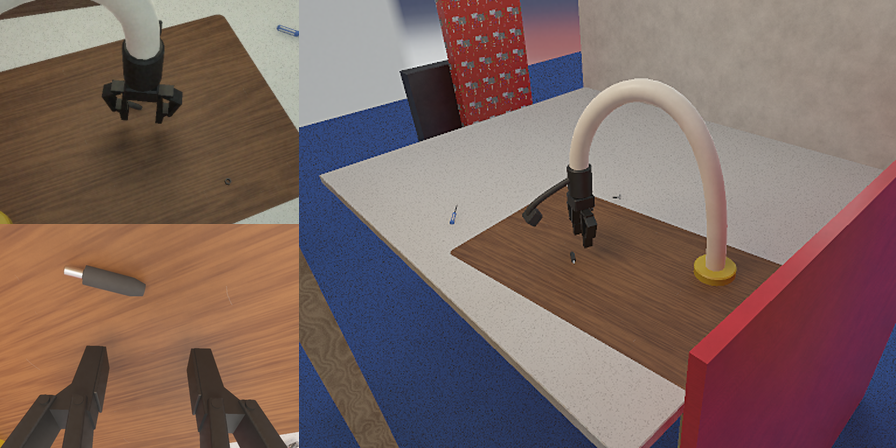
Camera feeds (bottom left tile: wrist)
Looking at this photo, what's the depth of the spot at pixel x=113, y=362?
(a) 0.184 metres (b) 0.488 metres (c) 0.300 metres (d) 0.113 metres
a
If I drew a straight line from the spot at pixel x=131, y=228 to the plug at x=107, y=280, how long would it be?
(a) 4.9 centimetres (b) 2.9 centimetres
b
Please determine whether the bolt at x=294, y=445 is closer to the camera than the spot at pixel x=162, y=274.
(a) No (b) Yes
a
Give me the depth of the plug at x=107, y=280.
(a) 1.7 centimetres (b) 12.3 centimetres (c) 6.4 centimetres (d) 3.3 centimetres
b
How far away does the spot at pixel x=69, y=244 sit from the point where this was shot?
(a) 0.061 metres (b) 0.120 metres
b
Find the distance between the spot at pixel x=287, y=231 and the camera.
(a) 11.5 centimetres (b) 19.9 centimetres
a
